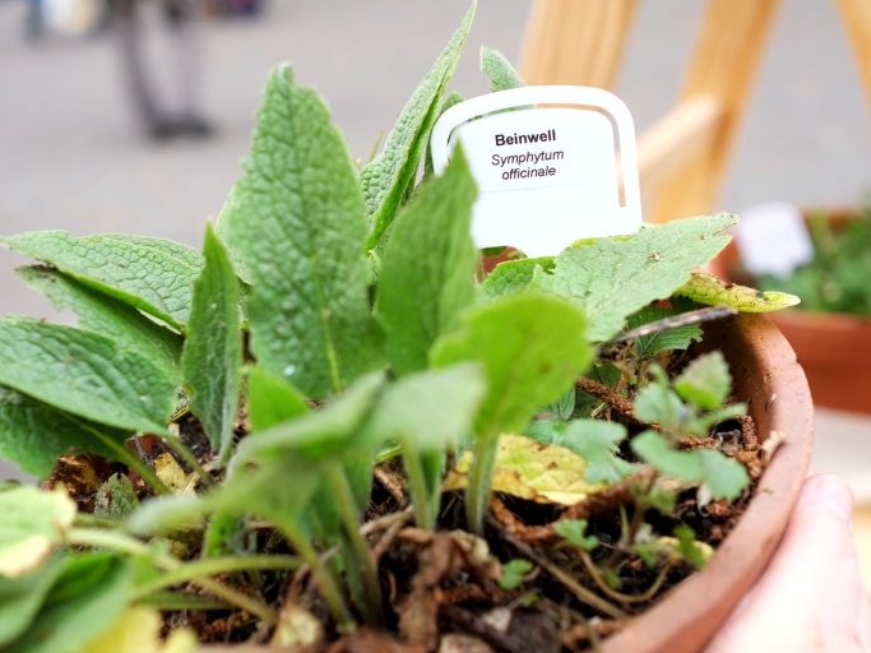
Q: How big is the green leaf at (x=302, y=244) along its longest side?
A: approx. 0.086 metres
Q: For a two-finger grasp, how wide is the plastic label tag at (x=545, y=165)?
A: approx. 0.067 metres
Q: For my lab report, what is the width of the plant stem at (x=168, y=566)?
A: approx. 0.003 metres
